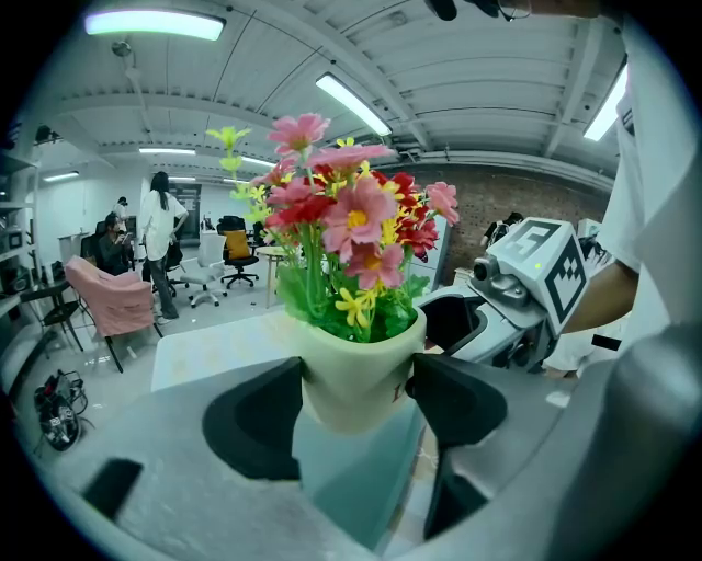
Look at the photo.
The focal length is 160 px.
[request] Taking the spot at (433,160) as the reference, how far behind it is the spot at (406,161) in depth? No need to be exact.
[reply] Estimated 0.4 meters.
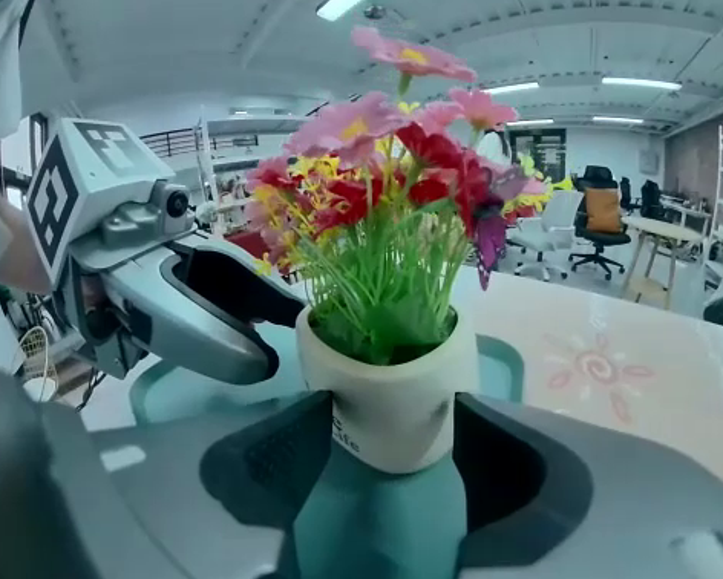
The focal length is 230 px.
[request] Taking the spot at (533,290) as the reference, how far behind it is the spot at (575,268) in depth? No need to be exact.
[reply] Estimated 1.6 meters.
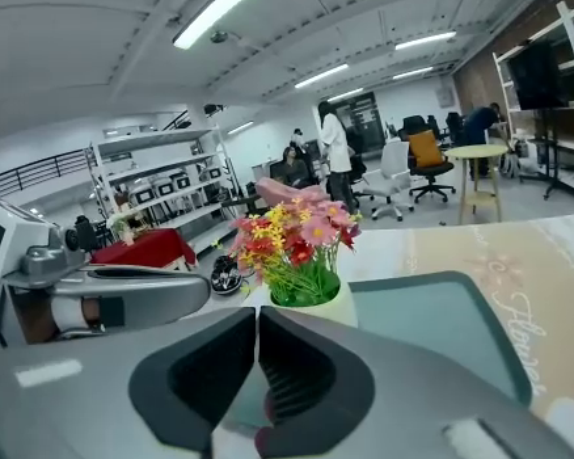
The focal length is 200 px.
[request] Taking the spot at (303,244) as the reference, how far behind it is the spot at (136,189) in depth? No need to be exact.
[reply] Estimated 1.8 meters.
